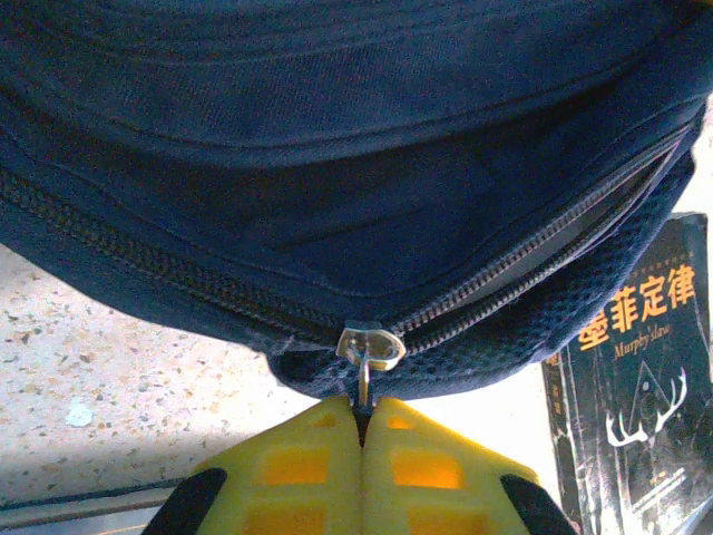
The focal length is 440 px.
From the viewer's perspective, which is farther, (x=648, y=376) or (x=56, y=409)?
(x=648, y=376)

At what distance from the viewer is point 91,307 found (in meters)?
0.150

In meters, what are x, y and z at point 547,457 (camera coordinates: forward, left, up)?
(0.260, -0.115, -0.115)

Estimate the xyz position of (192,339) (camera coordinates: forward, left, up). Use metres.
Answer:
(0.166, 0.063, -0.028)

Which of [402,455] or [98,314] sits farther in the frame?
[98,314]

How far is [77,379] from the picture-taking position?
149 mm

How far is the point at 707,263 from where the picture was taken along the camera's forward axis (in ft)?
0.994

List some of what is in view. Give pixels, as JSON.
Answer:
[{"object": "slider", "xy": [372, 343]}]

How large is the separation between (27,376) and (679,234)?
359 mm

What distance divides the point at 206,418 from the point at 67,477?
0.048m

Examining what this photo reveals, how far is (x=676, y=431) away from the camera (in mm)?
297

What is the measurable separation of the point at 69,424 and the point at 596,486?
285 millimetres

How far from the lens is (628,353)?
26.9 cm

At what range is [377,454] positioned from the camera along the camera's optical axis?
0.223 ft

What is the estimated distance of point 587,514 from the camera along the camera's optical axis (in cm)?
26.3

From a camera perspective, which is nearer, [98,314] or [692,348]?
[98,314]

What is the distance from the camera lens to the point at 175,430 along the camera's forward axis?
0.164 meters

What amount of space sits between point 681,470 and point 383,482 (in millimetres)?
349
